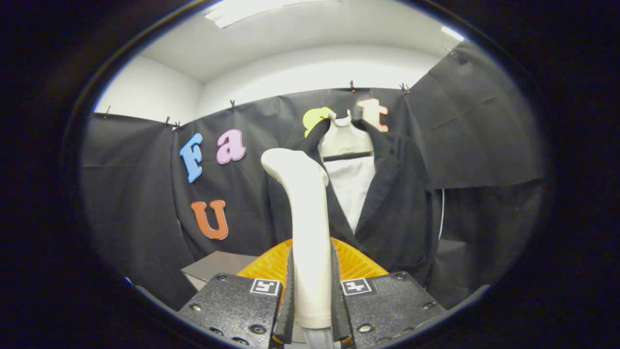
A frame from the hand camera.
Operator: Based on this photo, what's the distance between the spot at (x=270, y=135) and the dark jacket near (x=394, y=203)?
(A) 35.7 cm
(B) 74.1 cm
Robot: B
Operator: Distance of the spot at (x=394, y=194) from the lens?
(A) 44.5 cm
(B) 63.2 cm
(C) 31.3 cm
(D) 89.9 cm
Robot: C
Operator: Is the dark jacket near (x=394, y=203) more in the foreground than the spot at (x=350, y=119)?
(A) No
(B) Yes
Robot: B
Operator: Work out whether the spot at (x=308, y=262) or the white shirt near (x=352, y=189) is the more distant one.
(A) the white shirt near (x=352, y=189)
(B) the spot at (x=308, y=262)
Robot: A
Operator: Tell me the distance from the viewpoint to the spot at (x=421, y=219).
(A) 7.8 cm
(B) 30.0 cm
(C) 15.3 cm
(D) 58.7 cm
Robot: B
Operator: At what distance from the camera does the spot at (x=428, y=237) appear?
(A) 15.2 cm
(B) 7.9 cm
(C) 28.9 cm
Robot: C
